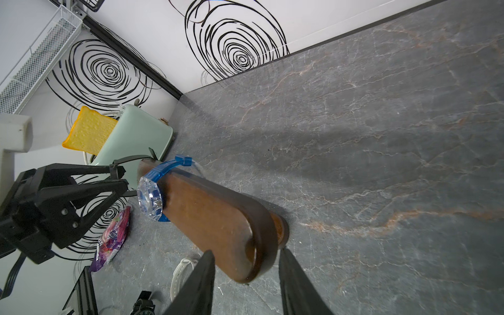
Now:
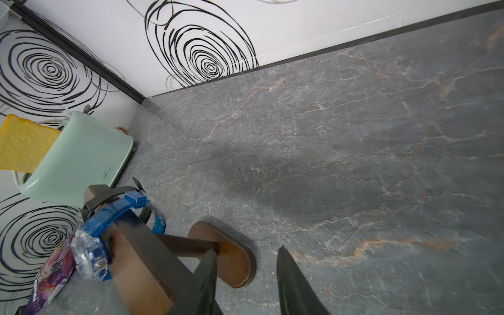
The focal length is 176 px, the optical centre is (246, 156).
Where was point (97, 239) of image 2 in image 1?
[155, 184]
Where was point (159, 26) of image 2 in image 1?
[197, 23]
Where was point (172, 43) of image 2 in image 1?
[207, 39]
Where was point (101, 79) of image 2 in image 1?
[147, 78]
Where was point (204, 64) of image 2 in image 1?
[236, 56]
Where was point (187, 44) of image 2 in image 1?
[221, 38]
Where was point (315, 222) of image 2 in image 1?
[344, 196]
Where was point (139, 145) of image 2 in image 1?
[177, 134]
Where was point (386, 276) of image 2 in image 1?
[422, 246]
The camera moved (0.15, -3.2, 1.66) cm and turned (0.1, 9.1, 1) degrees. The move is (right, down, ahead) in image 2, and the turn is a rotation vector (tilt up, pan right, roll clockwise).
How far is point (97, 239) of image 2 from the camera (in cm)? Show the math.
In image 1: (155, 184)
Lens distortion: small, but non-square pixels can throw off triangulation
Depth ≈ 13.9 cm
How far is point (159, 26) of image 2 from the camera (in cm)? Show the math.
In image 1: (197, 23)
Lens distortion: small, but non-square pixels can throw off triangulation
Depth ≈ 43.3 cm
